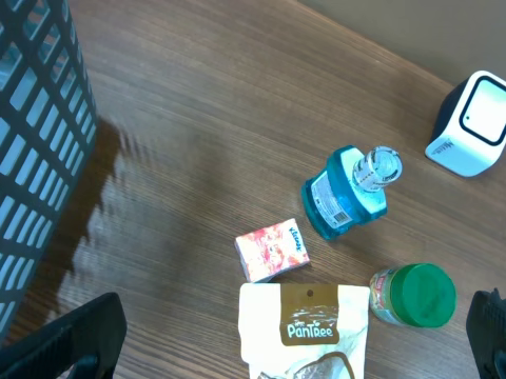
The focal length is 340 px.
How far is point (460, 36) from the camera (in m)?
0.502
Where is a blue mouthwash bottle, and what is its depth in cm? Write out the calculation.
Location: (343, 193)
Endpoints: (337, 151), (369, 222)
Span in pixels = sqrt((369 - 337)^2 + (222 - 151)^2) = 78 px
Real span: about 7.3 cm
Distance = focal length * real span / span in pixels = 340 * 7.3 / 78 = 31.8 cm
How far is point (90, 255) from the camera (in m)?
0.358
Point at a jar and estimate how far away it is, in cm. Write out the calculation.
Location: (413, 291)
Endpoints: (371, 295), (455, 295)
Span in pixels = 455 - 371 = 84 px
Real span: about 9.1 cm
Distance = focal length * real span / span in pixels = 340 * 9.1 / 84 = 36.8 cm
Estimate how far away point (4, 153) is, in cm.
20.7
